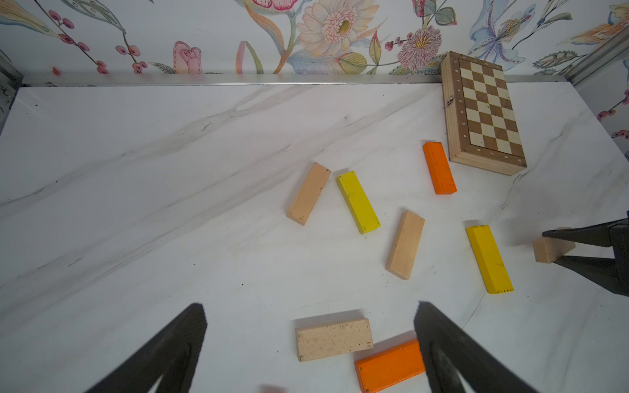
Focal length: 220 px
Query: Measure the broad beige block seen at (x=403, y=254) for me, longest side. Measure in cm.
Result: 8.9 centimeters
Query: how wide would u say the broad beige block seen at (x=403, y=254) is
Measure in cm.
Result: 3.4 centimeters
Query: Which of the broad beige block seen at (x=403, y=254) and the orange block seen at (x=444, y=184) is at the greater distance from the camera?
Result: the orange block
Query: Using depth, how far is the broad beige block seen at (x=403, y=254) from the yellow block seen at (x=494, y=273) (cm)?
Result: 13.4 centimeters
